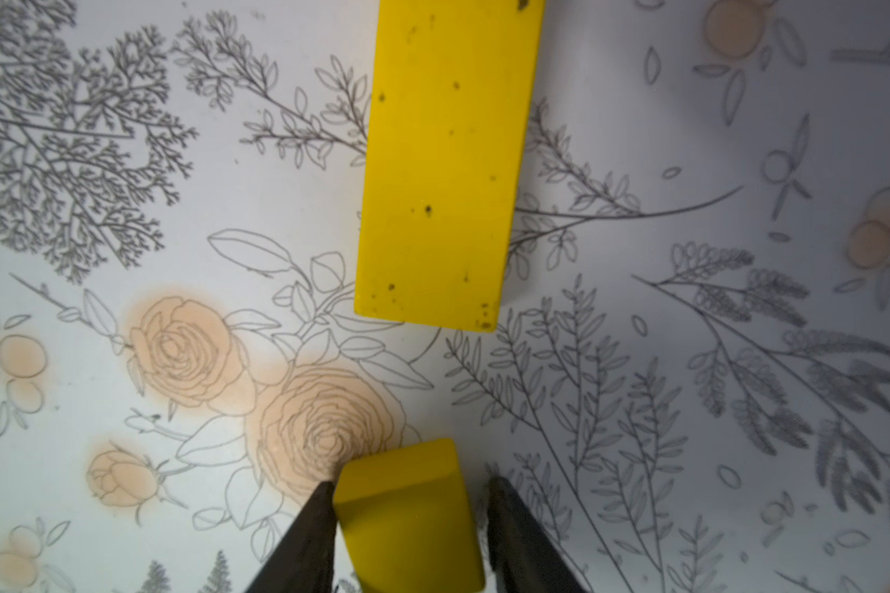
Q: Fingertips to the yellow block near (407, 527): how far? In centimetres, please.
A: 1.2 centimetres.
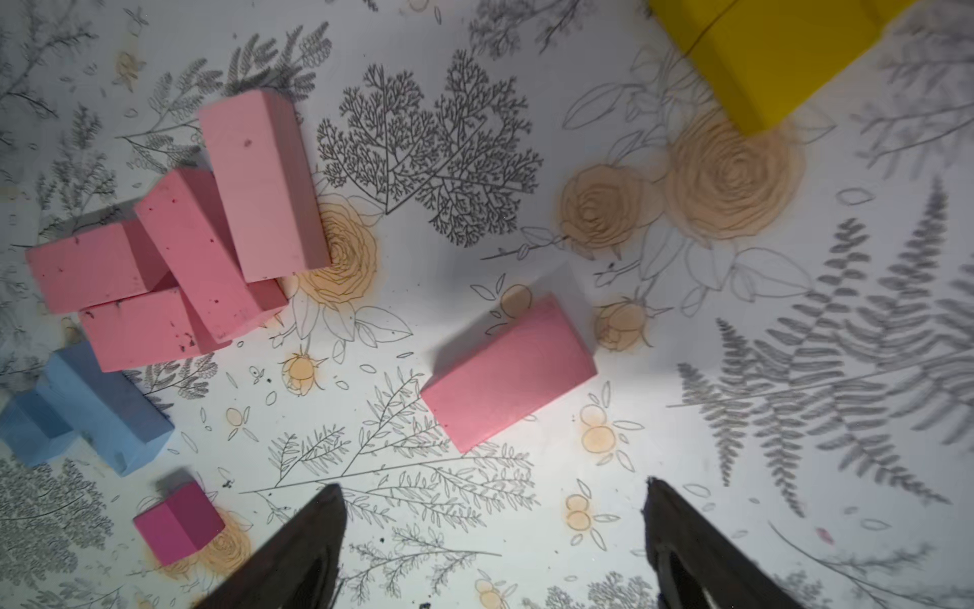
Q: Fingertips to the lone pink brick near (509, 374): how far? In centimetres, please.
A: 4.0 centimetres.
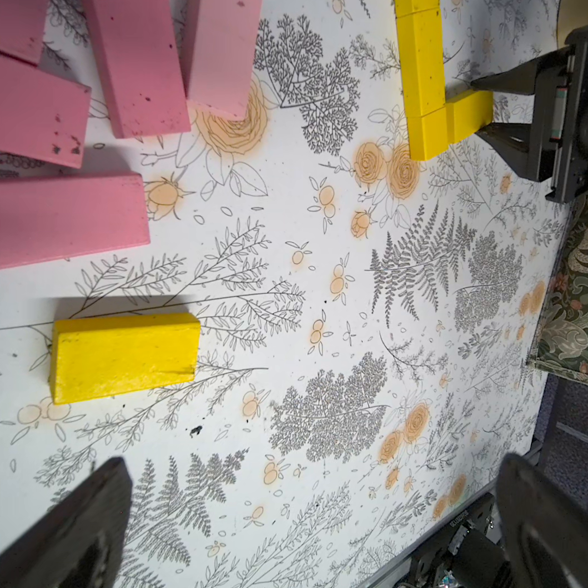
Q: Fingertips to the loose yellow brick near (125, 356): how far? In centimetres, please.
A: 10.9 centimetres.
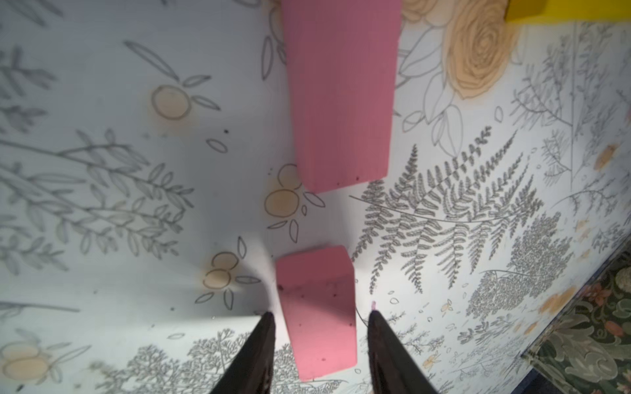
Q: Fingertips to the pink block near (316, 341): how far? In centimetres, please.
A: 0.8 centimetres.
